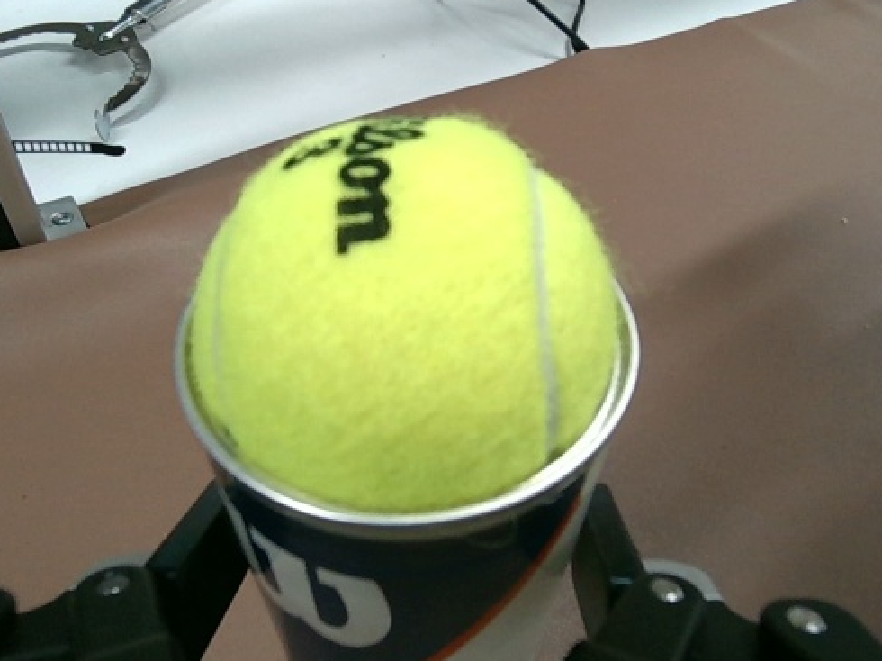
- Am I, at my fingertips, closer than 200 mm to the ball at x=402, y=343? (yes/no)
- Yes
